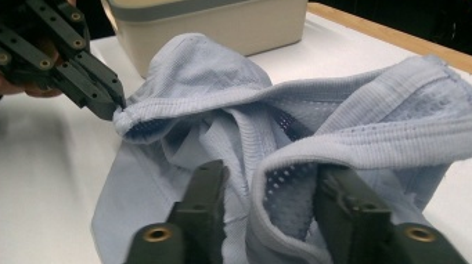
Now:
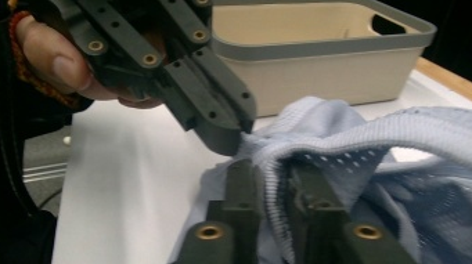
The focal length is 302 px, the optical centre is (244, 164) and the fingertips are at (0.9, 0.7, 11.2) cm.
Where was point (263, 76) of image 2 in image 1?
[165, 34]
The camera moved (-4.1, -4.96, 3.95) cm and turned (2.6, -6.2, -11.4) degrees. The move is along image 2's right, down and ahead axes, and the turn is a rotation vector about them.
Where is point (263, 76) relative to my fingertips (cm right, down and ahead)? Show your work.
Same point in image 1: (165, 34)
Lens distortion: small
Without the rotation = (165, 34) rotated by (-2.6, 6.2, 11.4) degrees = (225, 43)
Parallax in x = 225 − 263 = -38 px
Pixels from centre = 225 − 244 = -19 px
Depth = (focal length × move right − pixels from centre × move ahead) / parallax = (302 × (-4.1) − (-19) × 3.95) / (-38) = (-1238.2 − (-75.05)) / (-38) = -1163.15 / (-38) = 30.6 cm
Right of the camera = (x − centre x) × depth / focal length = (263 − 244) × 30.6 / 302 = 1.9 cm
Down from the camera = (y − centre y) × depth / focal length = (76 − 164) × 30.6 / 302 = -8.9 cm
From the fingertips = (right, down, depth) − fingertips = (1.9, -8.9, 30.6) − (0.9, 0.7, 11.2) = (1.0, -9.6, 19.4) cm
Between the fingers? no
